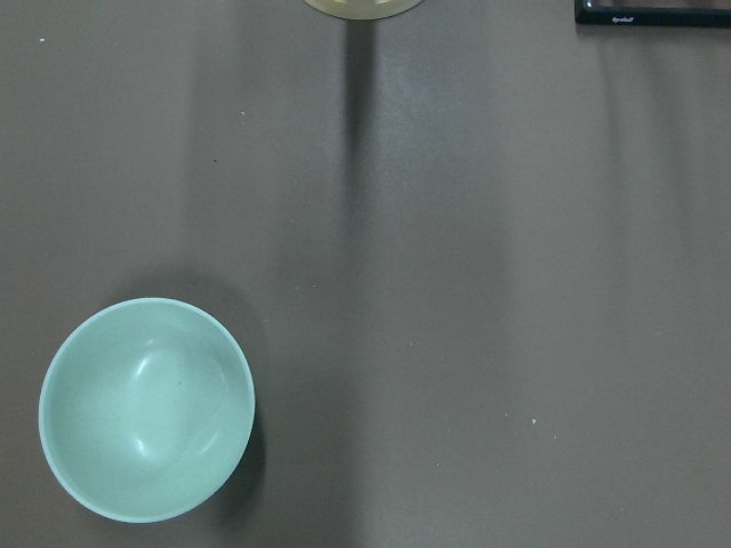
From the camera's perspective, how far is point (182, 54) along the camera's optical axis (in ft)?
1.401

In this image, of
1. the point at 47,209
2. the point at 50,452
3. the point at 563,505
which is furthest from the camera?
the point at 47,209

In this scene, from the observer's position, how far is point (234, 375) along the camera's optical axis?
355 millimetres

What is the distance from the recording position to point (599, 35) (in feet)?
1.382

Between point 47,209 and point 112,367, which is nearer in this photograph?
point 112,367

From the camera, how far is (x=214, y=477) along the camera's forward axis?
33.0 cm

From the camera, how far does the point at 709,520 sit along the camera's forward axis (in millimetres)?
358

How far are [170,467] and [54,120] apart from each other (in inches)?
11.23

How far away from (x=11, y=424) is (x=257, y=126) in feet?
0.932

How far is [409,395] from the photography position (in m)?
0.377

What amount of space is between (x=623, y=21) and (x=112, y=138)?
0.415 m

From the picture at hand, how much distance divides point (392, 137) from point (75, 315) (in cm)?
27.4

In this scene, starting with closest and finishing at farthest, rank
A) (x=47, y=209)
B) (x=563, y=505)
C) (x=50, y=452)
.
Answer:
(x=50, y=452) → (x=563, y=505) → (x=47, y=209)

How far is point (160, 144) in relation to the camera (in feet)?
1.358

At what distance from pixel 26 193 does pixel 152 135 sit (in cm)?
10.6

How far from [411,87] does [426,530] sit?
328mm

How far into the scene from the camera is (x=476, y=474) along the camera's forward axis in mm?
367

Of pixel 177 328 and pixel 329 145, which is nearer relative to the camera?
pixel 177 328

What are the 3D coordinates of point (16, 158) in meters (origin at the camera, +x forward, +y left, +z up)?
(0.415, 0.276, 0.090)

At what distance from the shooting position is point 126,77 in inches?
16.72

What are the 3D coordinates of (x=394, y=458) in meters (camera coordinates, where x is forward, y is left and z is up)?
(0.370, -0.019, -0.130)

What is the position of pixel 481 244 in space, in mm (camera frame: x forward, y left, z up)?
(395, -86, 21)
